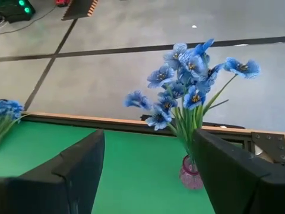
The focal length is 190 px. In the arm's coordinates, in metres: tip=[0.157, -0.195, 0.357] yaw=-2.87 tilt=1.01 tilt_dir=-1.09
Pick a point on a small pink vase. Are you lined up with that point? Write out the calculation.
Small pink vase: at (192, 175)
Going straight down, the gripper lands at: (192, 213)
Offset right in the picture ≈ 0.014 m
Offset up in the picture ≈ 0.064 m
Picture right, in the arm's axes = (cos(yaw), sin(yaw)) = (cos(-2.87), sin(-2.87)) = (-0.963, -0.268)
Picture up, in the arm's axes = (-sin(yaw), cos(yaw)) = (0.268, -0.963)
Move = offset right * picture right + offset up * picture up = 0.014 * (-0.963, -0.268) + 0.064 * (0.268, -0.963) = (0.004, -0.065) m
New position = tip + move = (0.157, -0.195) + (0.004, -0.065) = (0.161, -0.260) m
Distance to move = sqrt(0.004^2 + (-0.065)^2) = 0.065 m
Lined up (within 0.02 m)? 0.065 >= 0.02, so no
